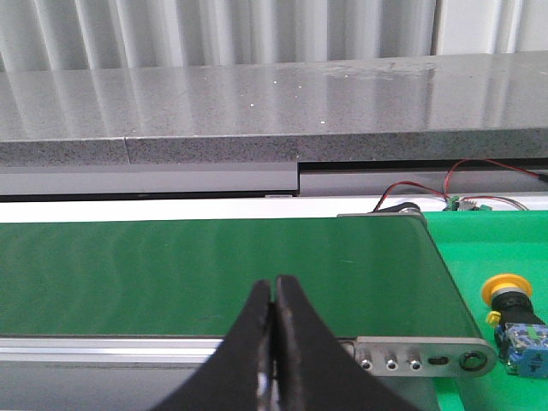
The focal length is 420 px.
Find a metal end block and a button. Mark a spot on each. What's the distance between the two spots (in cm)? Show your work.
Metal end block: pixel (416, 362), depth ≈ 24.8 cm
Button: pixel (511, 321), depth ≈ 31.6 cm
Difference across the image ≈ 9.4 cm
Depth difference = 31.6 − 24.8 = 6.8 cm
Straight-line distance = √(difference across the image² + depth difference²) = √(9.4² + 6.8²) = 11.6 cm
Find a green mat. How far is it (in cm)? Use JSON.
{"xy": [506, 248], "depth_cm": 44.5}
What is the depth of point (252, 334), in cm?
8.3
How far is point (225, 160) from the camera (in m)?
0.554
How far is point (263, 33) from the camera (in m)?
0.971
